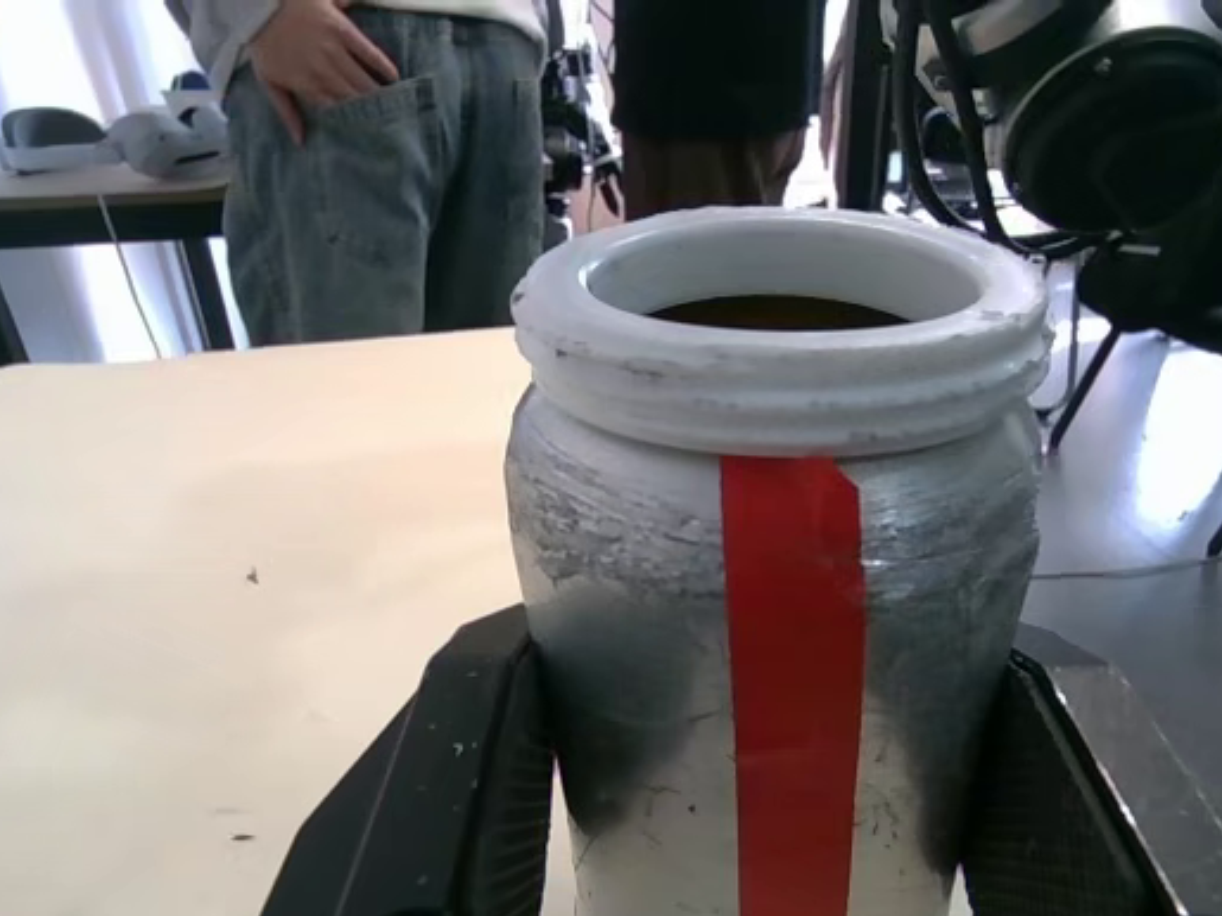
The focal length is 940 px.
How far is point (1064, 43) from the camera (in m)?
0.263
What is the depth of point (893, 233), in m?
0.080
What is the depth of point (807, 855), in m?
0.075
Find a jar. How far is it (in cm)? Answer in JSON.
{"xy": [772, 452], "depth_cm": 6.1}
